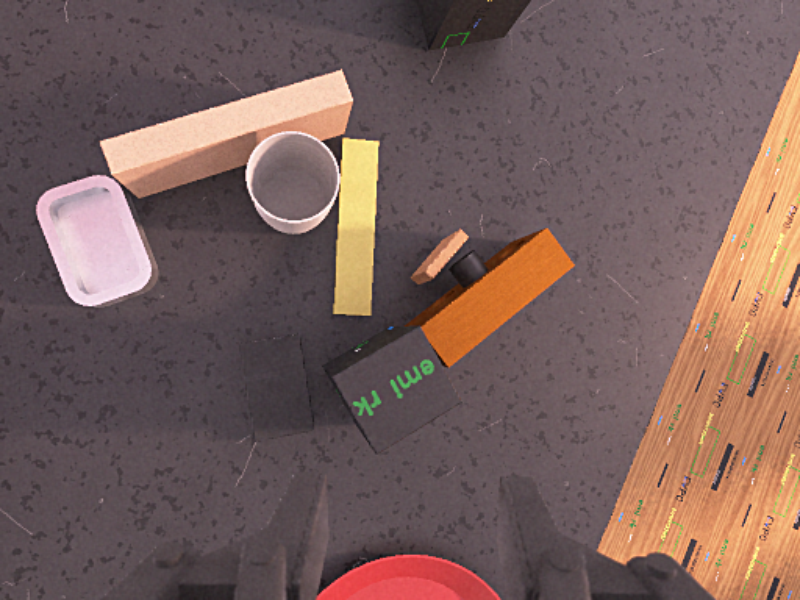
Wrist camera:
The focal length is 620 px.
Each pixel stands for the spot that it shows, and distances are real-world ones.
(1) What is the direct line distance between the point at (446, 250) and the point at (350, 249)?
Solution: About 7.3 centimetres
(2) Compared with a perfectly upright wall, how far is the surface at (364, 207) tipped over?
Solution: About 90 deg
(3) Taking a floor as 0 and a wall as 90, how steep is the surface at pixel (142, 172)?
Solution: About 89 deg
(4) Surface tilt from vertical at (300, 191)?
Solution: About 90 deg
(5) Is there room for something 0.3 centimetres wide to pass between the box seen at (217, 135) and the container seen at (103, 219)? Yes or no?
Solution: Yes
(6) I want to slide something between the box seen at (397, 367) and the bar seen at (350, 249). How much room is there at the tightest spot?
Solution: About 1.4 centimetres
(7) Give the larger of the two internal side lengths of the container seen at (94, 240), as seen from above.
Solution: About 6.5 centimetres
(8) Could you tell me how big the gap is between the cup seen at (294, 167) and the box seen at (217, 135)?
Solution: About 0.8 centimetres
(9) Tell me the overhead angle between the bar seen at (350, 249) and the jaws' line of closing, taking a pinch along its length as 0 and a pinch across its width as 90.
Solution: About 88 deg
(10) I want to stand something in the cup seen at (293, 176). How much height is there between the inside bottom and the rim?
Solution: About 7.2 centimetres
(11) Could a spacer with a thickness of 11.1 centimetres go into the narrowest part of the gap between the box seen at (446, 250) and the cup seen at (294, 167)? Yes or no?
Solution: No
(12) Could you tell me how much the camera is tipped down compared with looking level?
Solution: About 80 deg
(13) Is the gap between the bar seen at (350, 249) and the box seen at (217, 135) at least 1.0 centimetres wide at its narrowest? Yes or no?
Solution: No
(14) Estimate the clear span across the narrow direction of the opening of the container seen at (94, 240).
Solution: About 4.0 centimetres
